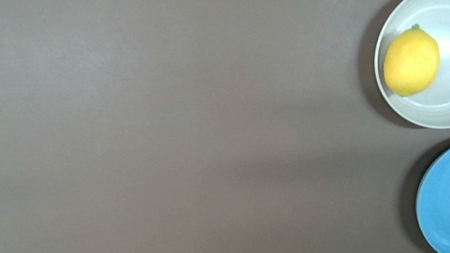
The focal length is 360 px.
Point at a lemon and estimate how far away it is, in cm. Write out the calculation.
Position in the image: (411, 66)
Endpoints: (391, 42), (430, 82)
Span in the image = √((430 − 391)² + (82 − 42)²) = 56 px
Physical span ≈ 7.1 cm
Depth = focal length × physical span / span in the image = 360 × 7.1 / 56 = 45.6 cm
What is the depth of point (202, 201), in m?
0.55
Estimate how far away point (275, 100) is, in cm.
52.4
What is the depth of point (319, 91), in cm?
52.1
